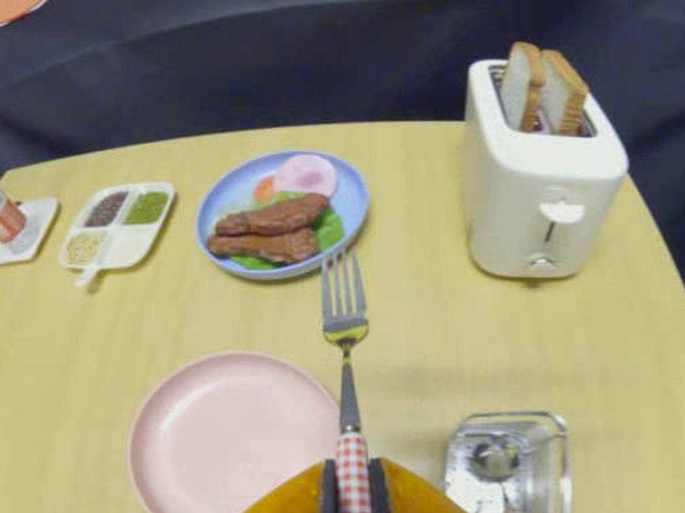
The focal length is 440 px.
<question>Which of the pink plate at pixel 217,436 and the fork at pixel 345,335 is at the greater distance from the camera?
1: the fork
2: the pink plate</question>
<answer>2: the pink plate</answer>
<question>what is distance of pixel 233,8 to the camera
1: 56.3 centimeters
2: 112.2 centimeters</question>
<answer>1: 56.3 centimeters</answer>
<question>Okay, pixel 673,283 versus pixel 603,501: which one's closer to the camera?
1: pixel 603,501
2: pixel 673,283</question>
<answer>1: pixel 603,501</answer>
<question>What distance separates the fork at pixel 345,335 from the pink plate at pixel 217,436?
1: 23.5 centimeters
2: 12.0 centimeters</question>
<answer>1: 23.5 centimeters</answer>
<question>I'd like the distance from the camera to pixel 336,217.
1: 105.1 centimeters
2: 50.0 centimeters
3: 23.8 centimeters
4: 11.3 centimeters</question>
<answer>2: 50.0 centimeters</answer>
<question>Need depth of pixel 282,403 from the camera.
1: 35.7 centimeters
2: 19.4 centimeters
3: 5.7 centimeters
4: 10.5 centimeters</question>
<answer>1: 35.7 centimeters</answer>
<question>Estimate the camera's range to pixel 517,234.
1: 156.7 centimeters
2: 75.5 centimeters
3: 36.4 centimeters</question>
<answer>3: 36.4 centimeters</answer>
